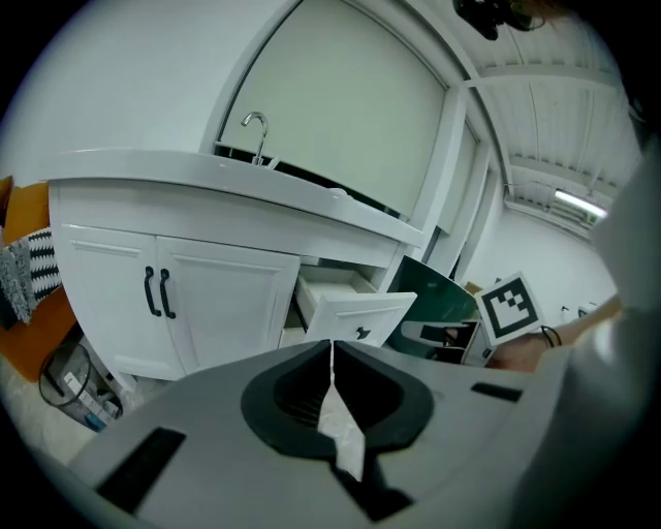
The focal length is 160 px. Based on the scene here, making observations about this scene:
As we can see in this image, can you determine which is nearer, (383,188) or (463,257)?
(383,188)

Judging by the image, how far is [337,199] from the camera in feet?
0.913

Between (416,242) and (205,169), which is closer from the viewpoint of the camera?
(205,169)

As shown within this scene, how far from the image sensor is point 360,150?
0.917 meters

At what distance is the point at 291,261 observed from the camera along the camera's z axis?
336 mm

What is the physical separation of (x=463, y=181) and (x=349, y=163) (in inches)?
71.81

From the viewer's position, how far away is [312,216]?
0.313 m

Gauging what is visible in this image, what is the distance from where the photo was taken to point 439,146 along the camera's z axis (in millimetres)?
1104

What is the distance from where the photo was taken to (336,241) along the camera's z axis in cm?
36.3

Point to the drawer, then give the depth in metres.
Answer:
[356, 314], 0.302 metres

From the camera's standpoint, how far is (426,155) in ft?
3.771

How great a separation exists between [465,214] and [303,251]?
98.49 inches

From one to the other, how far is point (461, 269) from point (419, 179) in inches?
76.63

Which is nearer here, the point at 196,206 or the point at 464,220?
the point at 196,206

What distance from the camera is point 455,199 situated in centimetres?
163.5

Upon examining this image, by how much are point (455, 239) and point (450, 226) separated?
0.675 ft

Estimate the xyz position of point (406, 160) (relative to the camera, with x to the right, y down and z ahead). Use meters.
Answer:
(0.643, -0.876, 1.092)

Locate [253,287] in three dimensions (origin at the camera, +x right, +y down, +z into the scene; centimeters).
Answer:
(-16.8, 5.1, 32.3)
